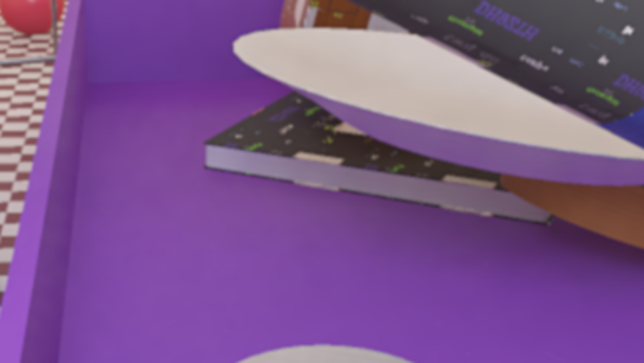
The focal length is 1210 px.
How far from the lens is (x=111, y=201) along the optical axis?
62.8 cm

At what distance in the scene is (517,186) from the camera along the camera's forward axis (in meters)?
0.555

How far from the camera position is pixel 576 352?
486 millimetres

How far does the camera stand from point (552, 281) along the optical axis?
548 millimetres

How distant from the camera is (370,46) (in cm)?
64.4

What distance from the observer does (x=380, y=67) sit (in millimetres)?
629

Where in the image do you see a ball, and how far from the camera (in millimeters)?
(29, 0), 970 millimeters

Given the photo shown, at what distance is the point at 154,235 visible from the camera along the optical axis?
58.6cm
